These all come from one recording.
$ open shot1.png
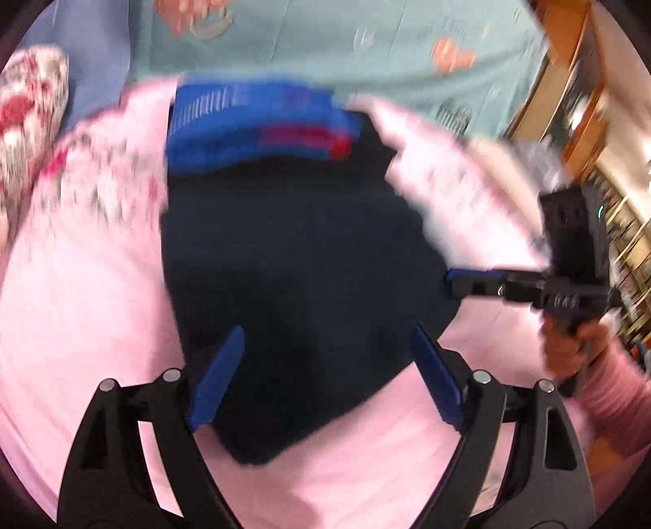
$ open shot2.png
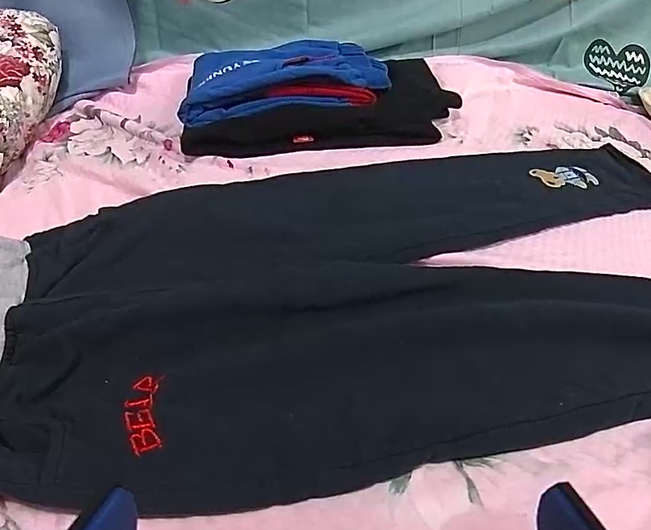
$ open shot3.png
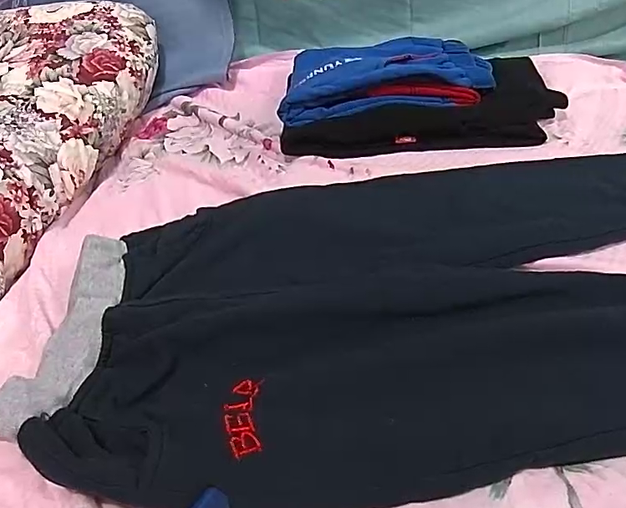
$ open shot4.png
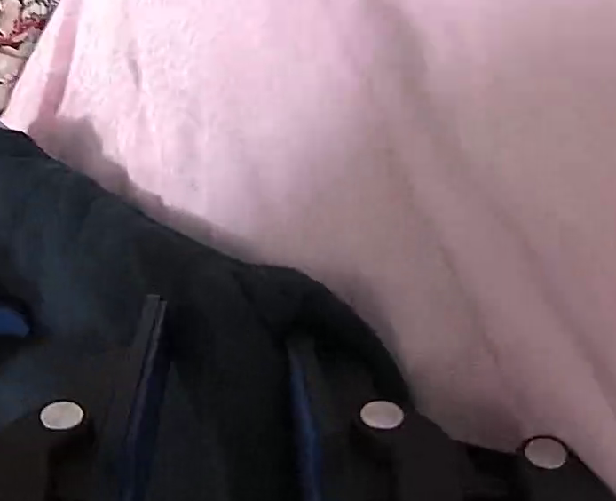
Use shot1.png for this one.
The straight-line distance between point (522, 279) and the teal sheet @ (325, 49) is 49.4 cm.
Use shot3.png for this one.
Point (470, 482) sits 18.9 cm from the camera.
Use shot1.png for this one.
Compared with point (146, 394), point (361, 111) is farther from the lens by 29.5 cm.
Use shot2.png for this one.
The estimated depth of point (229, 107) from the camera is 52.6 cm.
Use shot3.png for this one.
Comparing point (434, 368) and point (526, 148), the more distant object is point (526, 148).
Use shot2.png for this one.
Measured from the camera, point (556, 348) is 25.4 cm away.
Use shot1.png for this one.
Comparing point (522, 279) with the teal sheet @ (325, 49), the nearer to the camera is point (522, 279).
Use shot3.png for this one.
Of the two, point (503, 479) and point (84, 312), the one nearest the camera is point (503, 479).
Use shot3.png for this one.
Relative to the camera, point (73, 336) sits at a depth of 30.1 cm.
